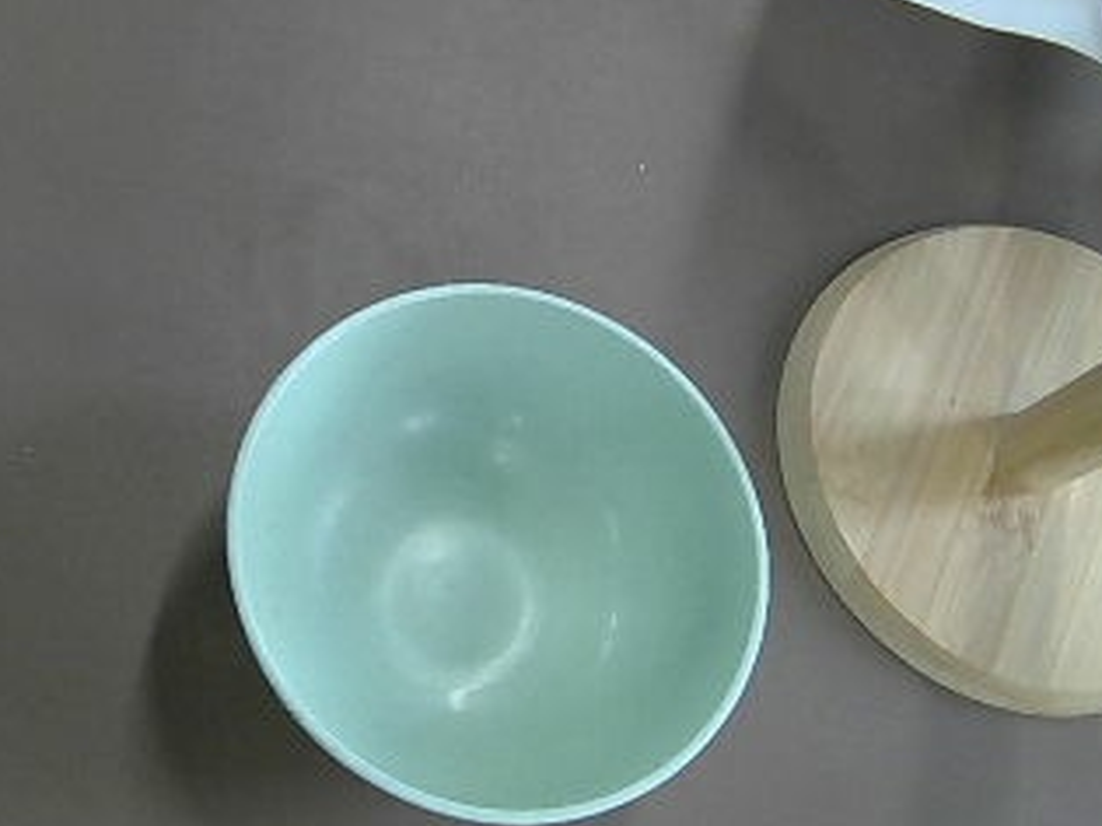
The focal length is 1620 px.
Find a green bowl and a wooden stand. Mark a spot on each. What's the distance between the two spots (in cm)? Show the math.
Green bowl: at (498, 530), depth: about 43.7 cm
Wooden stand: at (1019, 449), depth: about 46.1 cm
Offset in the image plane: about 15.3 cm
Depth offset = 46.1 - 43.7 = 2.4 cm
Distance = sqrt(offset in the image plane^2 + depth offset^2) = sqrt(15.3^2 + 2.4^2) = 15.5 cm
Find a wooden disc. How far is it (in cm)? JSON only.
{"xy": [1072, 600], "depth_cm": 46.1}
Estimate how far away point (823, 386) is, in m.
0.471
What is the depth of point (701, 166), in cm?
50.3
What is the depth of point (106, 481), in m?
0.438
